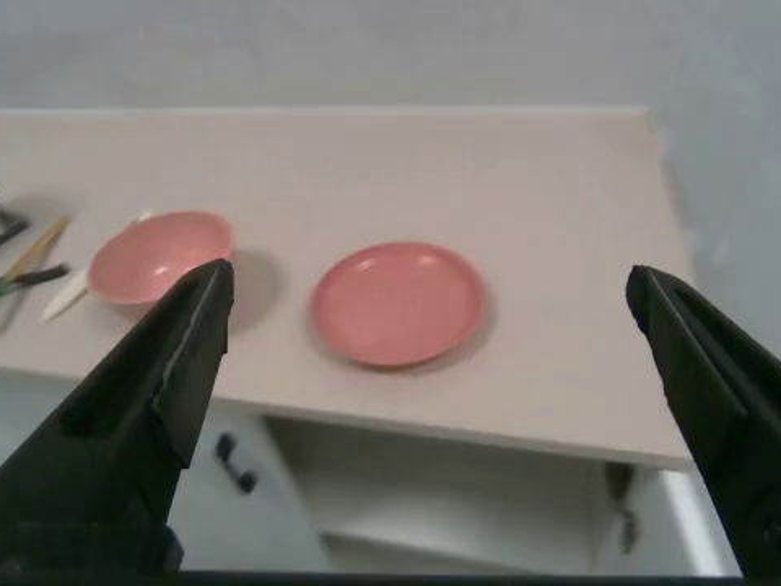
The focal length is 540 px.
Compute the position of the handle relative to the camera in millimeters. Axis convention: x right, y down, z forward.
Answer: (-180, 227, 645)
